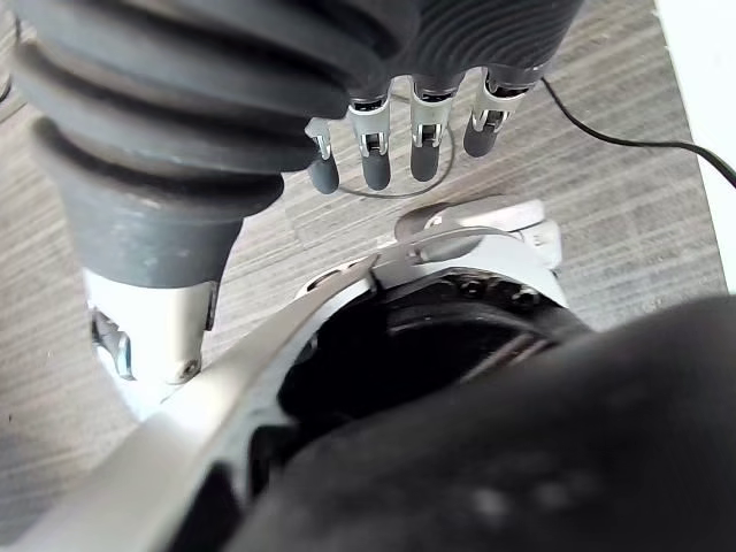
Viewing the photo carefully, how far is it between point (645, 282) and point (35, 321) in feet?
4.040

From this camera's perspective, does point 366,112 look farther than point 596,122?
No

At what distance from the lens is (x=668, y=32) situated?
0.509 meters

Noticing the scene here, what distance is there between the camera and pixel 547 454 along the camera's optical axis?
0.109 feet

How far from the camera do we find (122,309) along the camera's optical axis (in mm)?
92

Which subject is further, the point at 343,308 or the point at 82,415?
the point at 82,415

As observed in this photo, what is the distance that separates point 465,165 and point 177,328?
59.3cm

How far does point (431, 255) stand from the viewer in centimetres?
14.0

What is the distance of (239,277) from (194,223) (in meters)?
0.670

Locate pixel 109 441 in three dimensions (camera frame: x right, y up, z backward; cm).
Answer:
(-56.9, -34.8, -79.0)

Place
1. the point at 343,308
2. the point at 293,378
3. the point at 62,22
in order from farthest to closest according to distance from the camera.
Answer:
the point at 343,308 > the point at 293,378 > the point at 62,22

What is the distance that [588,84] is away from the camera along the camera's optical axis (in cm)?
55.0

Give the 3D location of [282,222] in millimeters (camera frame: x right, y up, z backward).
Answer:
(-146, 126, -660)

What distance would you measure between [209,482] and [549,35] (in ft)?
0.316

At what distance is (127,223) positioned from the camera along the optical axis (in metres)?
0.062

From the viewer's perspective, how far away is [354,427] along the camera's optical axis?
43 millimetres

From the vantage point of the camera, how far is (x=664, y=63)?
531mm

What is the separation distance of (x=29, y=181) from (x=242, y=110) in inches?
38.93

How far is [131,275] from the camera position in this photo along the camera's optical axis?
8.4 centimetres

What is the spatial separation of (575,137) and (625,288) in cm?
26.7

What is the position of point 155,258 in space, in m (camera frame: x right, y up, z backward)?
(-0.046, 0.007, -0.079)

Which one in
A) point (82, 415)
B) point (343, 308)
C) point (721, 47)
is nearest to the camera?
point (343, 308)

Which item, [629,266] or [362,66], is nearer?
[362,66]
